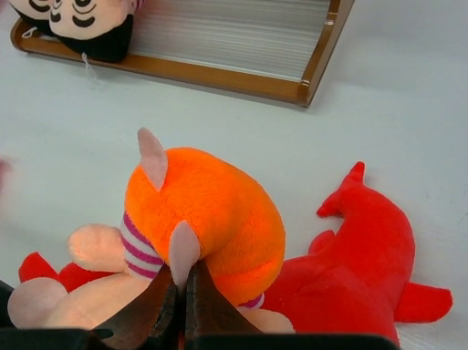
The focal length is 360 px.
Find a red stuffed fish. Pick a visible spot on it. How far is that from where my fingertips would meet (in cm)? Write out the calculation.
Where the fingertips would meet: at (186, 265), depth ≈ 14.9 cm
Red stuffed fish: at (352, 286), depth ≈ 25.4 cm
Ahead = object depth − fingertip depth = 25.4 − 14.9 = 10.5 cm
Right of the fingertips ≈ 11.4 cm
Down from the fingertips ≈ 2.9 cm
Total distance = √(ahead² + right² + down²) = √(10.5² + 11.4² + 2.9²) = 15.8 cm
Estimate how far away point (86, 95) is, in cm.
52.7
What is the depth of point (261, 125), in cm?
42.6
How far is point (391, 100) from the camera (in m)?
0.390
